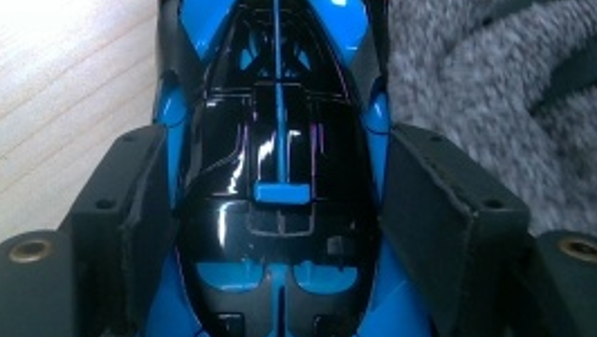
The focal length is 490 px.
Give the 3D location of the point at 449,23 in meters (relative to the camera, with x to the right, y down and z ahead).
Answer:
(0.043, -0.041, 0.143)

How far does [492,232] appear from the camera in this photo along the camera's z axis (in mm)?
71

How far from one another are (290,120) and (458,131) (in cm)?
5.0

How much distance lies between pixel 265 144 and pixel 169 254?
0.03 metres

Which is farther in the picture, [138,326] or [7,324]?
[138,326]

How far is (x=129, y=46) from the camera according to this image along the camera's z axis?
158 millimetres

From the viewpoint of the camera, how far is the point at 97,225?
67 mm

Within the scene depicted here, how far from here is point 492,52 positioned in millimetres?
129

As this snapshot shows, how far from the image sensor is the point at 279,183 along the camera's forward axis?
89 mm

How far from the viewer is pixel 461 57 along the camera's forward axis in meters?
0.13

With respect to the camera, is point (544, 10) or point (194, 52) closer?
point (194, 52)

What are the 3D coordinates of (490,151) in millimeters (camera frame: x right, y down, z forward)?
(44, -4, 121)

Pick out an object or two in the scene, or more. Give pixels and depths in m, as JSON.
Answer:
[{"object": "cloth", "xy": [483, 52], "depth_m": 0.130}]

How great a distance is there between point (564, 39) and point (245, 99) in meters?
0.08

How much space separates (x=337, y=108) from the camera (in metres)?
0.10

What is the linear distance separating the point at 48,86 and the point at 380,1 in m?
0.10

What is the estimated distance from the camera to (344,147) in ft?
0.33
